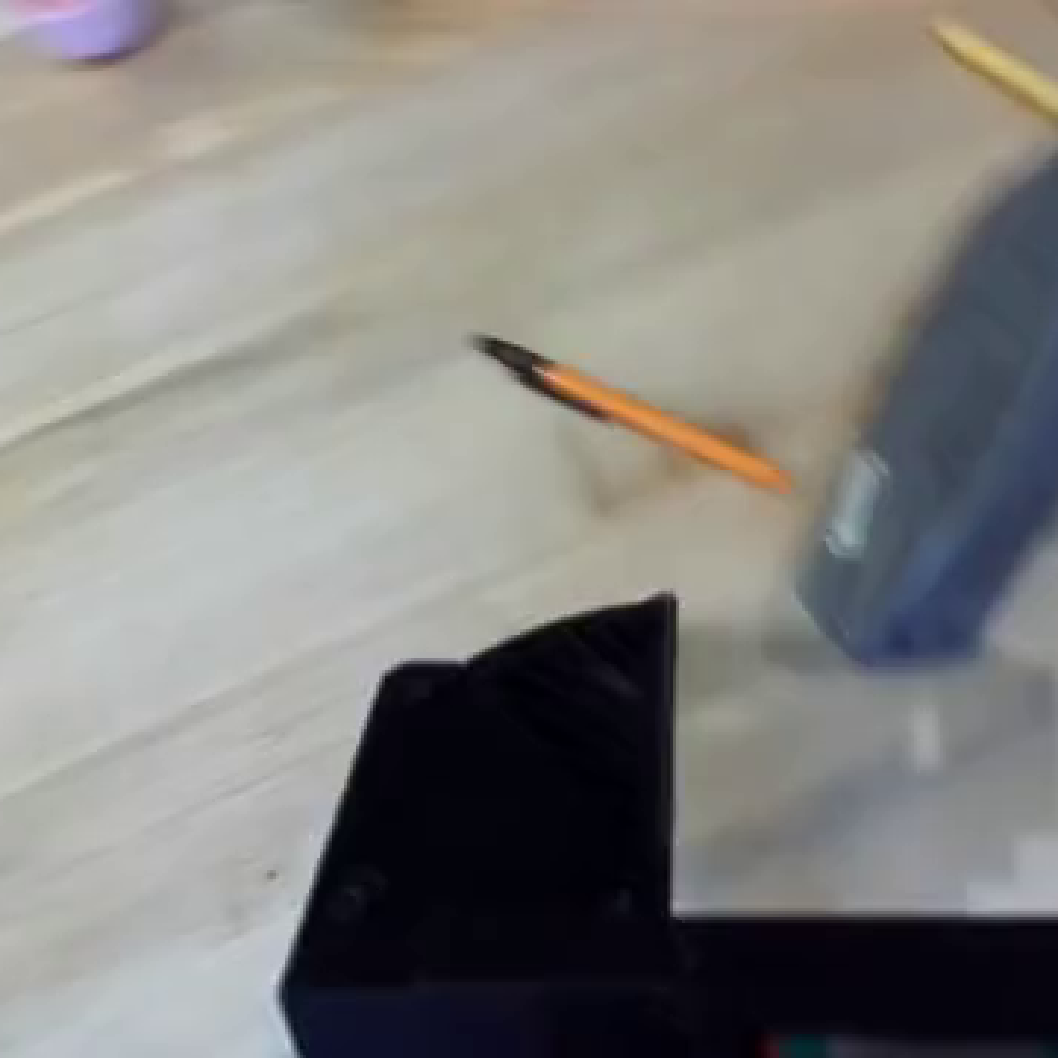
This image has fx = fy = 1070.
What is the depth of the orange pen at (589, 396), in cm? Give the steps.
Actual size ≈ 14.4 cm
Endpoints: (478, 345), (787, 488)
Size in the image = √((787 − 478)² + (488 − 345)²) = 340 px
Distance from the camera = focal length × actual size / size in the image = 1070 × 14.4 / 340 = 45.3 cm
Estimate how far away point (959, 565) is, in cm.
37.3
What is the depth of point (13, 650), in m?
0.440
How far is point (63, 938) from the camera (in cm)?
42.2
